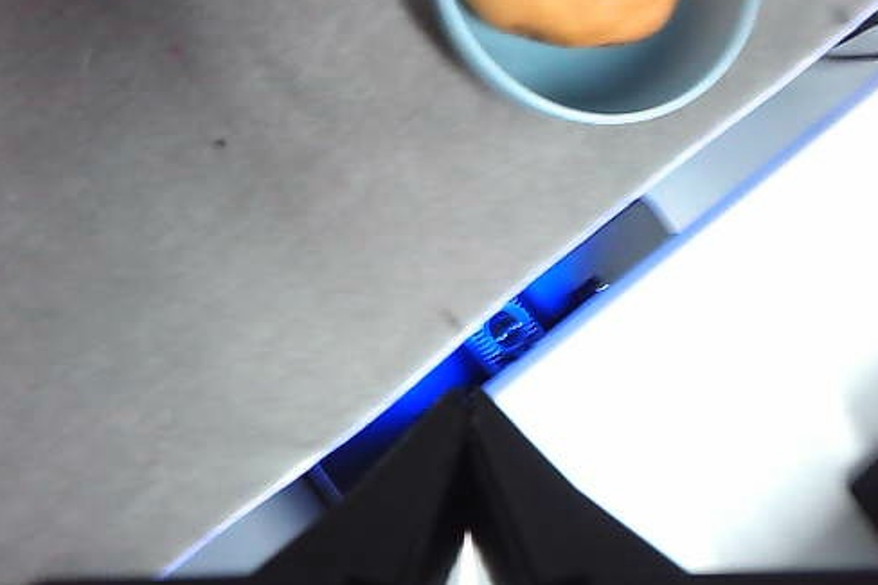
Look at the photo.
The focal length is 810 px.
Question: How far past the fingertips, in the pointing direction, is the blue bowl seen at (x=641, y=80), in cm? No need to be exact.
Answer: 21 cm

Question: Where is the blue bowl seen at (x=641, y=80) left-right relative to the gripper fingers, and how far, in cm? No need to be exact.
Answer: Right by 7 cm

